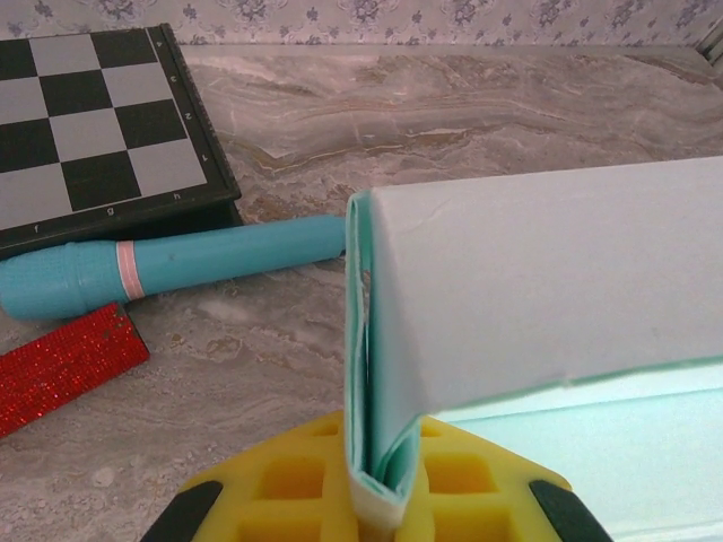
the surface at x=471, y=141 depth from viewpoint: 426mm
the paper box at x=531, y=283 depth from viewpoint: 60mm
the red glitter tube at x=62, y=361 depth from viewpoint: 229mm
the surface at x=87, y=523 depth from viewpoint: 231mm
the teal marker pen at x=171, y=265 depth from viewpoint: 270mm
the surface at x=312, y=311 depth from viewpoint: 312mm
